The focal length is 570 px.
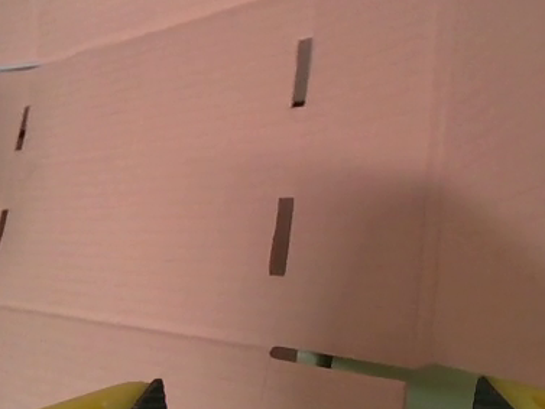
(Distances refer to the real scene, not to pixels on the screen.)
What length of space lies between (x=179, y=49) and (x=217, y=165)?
5.2cm

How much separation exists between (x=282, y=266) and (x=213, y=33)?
0.299ft

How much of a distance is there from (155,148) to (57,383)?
8.8cm

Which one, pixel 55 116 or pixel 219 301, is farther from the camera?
pixel 55 116

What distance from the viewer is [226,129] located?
0.193 m

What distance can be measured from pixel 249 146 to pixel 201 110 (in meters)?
0.027

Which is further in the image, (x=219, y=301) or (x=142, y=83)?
(x=142, y=83)

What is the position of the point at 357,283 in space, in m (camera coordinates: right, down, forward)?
(0.023, 0.021, 0.152)

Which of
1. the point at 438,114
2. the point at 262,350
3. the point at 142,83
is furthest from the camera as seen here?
the point at 142,83

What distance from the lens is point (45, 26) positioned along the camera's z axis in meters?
0.254

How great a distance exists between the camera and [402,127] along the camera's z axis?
0.153 metres

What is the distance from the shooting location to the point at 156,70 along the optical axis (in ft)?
0.712

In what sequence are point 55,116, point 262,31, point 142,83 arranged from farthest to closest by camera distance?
point 55,116, point 142,83, point 262,31

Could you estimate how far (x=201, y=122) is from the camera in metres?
0.200

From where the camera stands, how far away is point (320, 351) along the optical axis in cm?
15.6

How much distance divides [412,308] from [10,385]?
0.151 metres

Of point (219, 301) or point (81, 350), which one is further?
point (81, 350)

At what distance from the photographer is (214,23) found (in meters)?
0.207

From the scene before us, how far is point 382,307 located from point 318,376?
2.6cm

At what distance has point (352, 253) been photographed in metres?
0.155

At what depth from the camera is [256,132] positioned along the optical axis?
18.6 cm

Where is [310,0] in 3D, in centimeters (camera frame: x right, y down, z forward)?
(1.2, -6.6, 18.5)

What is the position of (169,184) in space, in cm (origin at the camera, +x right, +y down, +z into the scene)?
(-3.5, -0.7, 20.1)
